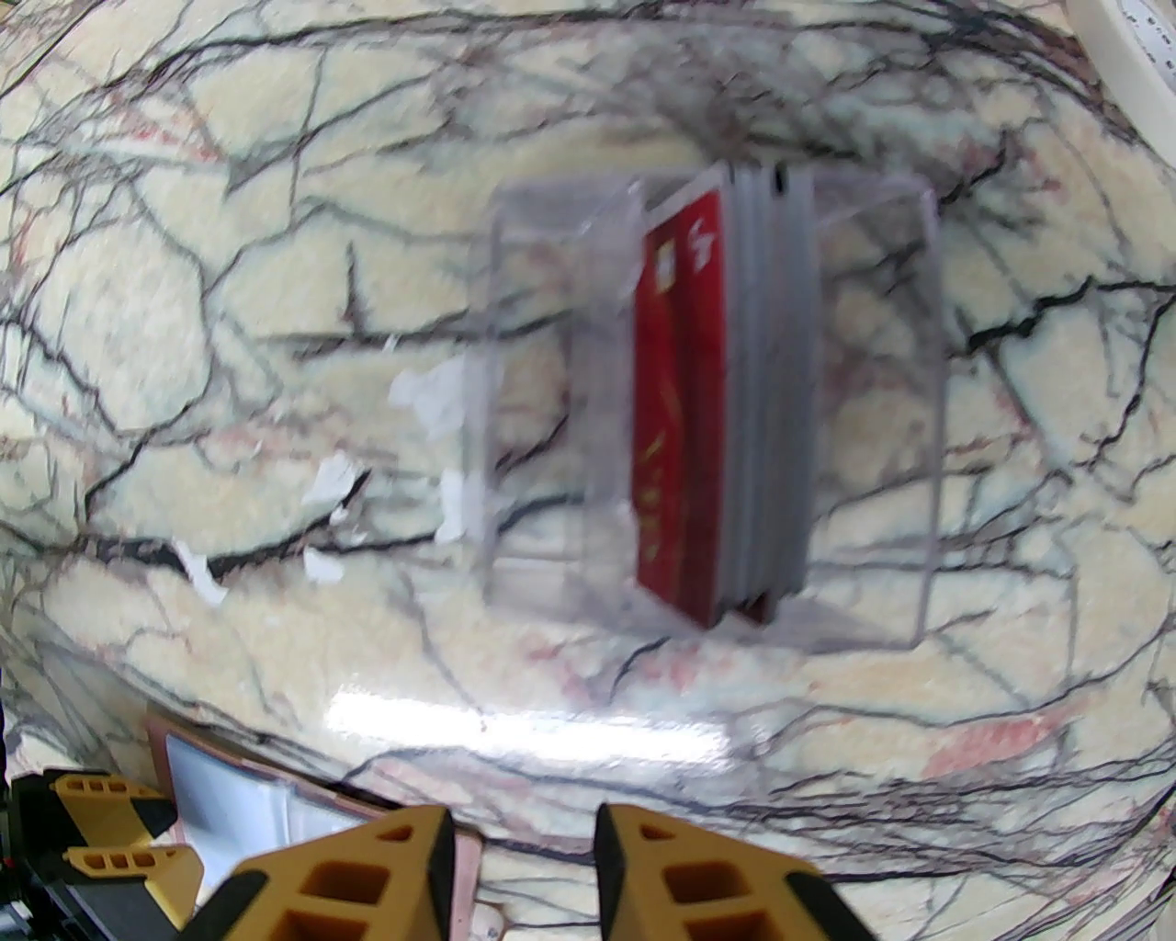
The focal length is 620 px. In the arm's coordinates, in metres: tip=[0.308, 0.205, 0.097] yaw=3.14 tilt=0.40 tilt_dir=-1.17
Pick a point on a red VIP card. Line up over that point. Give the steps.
Red VIP card: at (680, 393)
Where the gripper would land: (591, 600)
Gap right in the picture ~ 0.022 m
Gap up in the picture ~ 0.061 m
Picture right, in the arm's axes = (cos(yaw), sin(yaw)) = (cos(3.14), sin(3.14)) = (-1.000, 0.002)
Picture up, in the arm's axes = (-sin(yaw), cos(yaw)) = (-0.002, -1.000)
Move = gap right * picture right + gap up * picture up = 0.022 * (-1.000, 0.002) + 0.061 * (-0.002, -1.000) = (-0.022, -0.061) m
Target = tip + move = (0.308, 0.205) + (-0.022, -0.061) = (0.286, 0.144) m
Length of the move = sqrt((-0.022)**2 + (-0.061)**2) = 0.065 m
Already lined up (within 0.02 m)? 0.065 >= 0.02, so no
